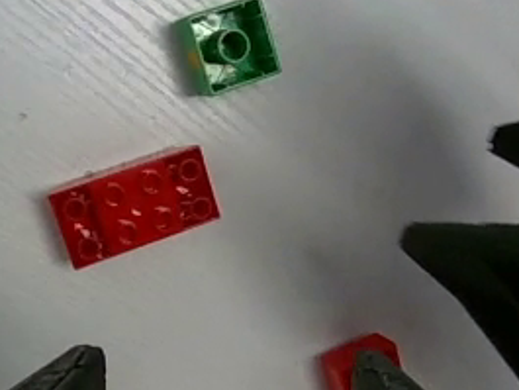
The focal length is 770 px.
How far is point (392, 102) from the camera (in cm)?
35.6
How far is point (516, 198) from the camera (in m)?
0.39
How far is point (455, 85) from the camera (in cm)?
36.6
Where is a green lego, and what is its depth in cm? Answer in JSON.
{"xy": [230, 48], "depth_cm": 31.2}
